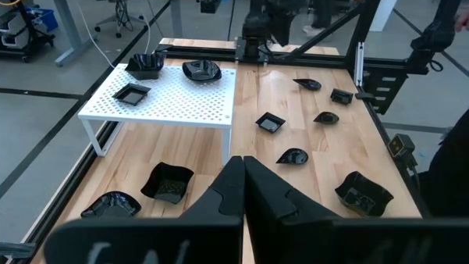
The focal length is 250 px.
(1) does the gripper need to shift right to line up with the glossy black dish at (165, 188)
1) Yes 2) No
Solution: 2
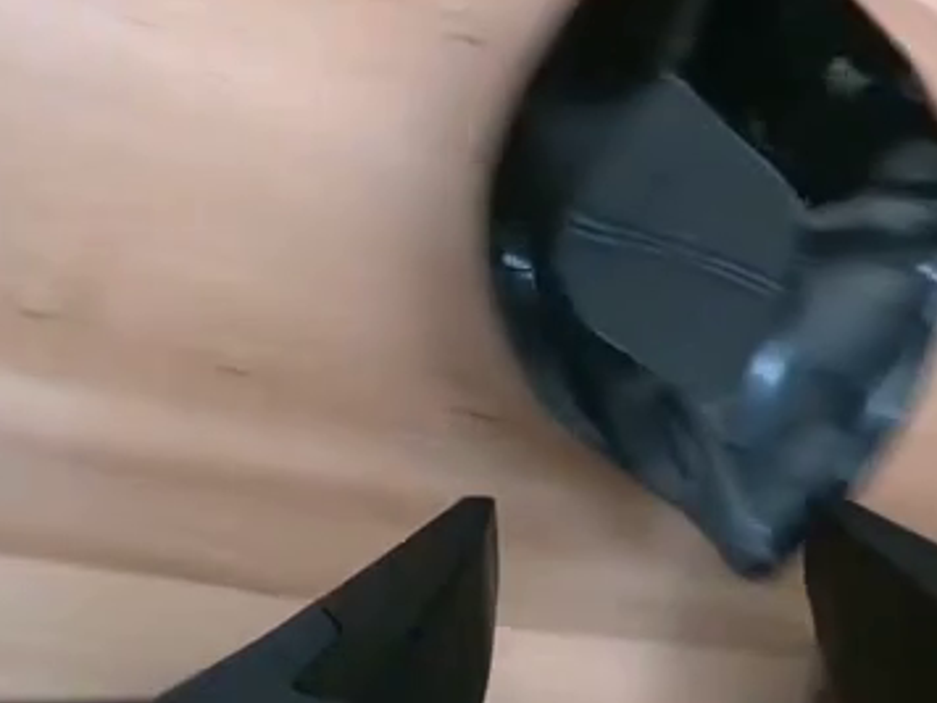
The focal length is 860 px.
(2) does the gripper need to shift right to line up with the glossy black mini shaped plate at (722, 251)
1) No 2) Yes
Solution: 2
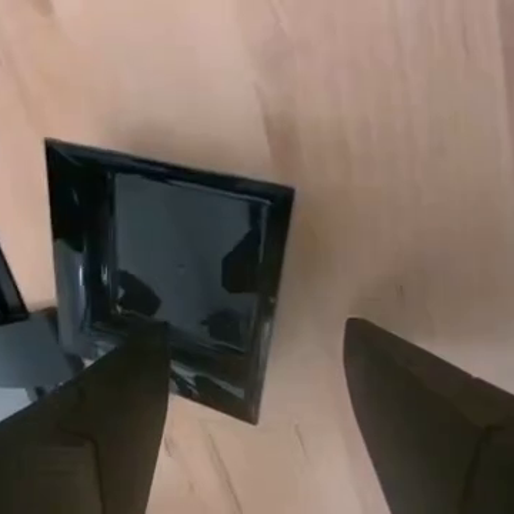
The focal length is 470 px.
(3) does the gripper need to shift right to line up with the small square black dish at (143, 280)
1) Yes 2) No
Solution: 2
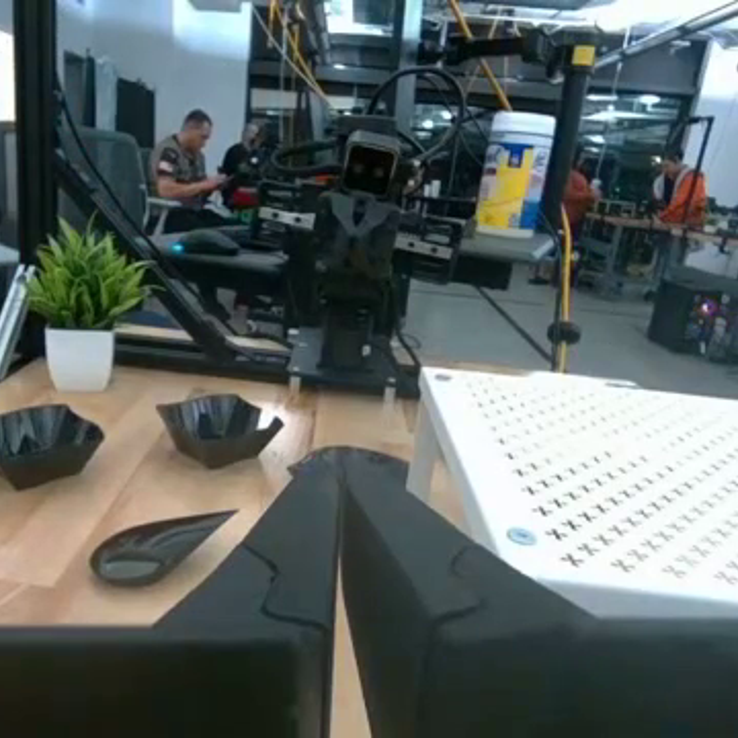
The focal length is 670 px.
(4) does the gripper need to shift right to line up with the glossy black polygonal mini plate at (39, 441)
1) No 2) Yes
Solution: 1
